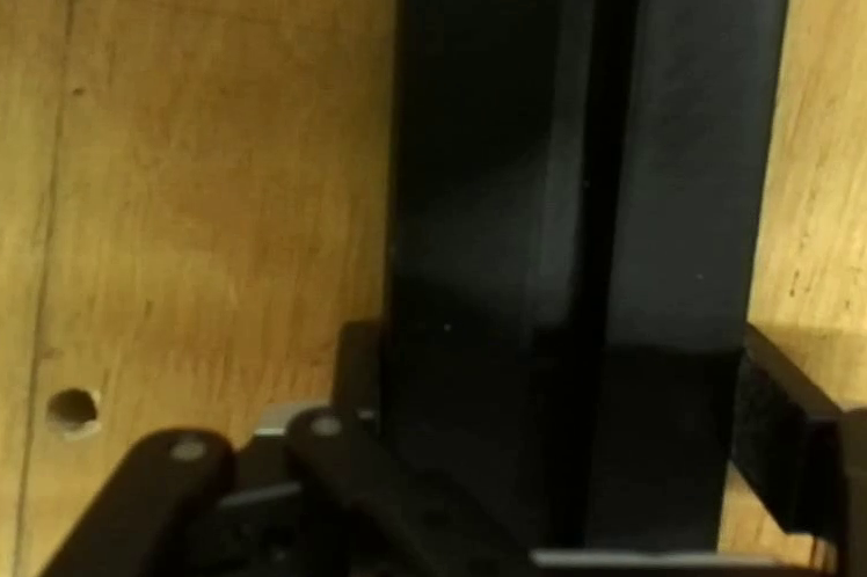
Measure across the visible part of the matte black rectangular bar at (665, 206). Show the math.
Actual size: about 2.5 cm
Edges: (614, 200), (758, 218)
Size in pixels = sqrt((758 - 614)^2 + (218 - 200)^2) = 145 px
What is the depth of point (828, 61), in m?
0.162
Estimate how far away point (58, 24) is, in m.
0.154
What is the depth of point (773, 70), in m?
0.138
